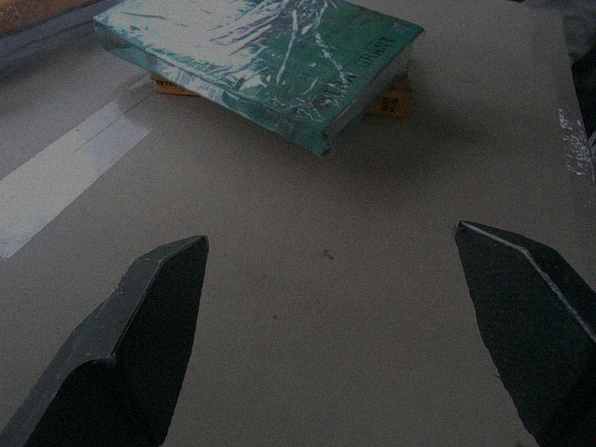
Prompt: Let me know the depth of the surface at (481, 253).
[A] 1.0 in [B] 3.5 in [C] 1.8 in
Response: [B]

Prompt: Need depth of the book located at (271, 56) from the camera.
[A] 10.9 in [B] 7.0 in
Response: [A]

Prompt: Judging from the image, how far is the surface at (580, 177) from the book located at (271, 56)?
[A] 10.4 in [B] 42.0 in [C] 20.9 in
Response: [A]

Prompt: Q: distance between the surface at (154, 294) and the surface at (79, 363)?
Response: 0.7 in

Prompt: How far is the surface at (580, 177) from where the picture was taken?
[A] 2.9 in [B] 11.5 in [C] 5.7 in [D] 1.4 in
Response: [B]

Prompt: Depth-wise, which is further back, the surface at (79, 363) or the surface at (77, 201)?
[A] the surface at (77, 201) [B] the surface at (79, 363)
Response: [A]

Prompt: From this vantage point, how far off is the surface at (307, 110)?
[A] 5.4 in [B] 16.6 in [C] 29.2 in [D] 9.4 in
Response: [D]

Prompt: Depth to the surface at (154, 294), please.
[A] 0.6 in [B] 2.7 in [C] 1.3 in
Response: [B]

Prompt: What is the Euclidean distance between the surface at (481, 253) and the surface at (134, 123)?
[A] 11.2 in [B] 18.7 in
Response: [A]

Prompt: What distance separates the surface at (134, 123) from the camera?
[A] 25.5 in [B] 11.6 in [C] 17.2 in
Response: [B]

